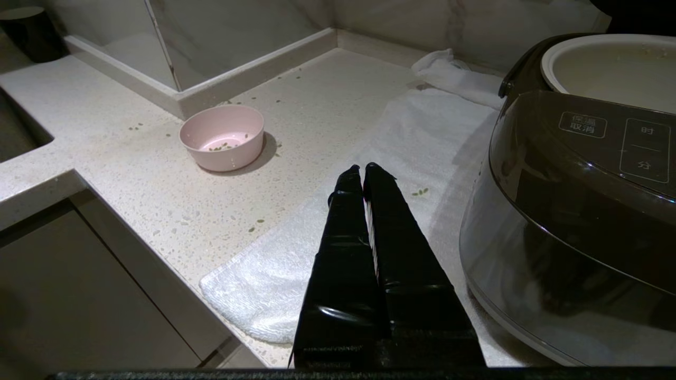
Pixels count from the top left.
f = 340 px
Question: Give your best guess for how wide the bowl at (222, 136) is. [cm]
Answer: I'd put it at 11.8 cm.

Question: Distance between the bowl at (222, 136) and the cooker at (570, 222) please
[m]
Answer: Best guess: 0.483 m.

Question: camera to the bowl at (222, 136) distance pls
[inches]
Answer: Looks like 21.0 in.

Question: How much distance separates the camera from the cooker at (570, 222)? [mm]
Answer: About 178 mm from the camera.

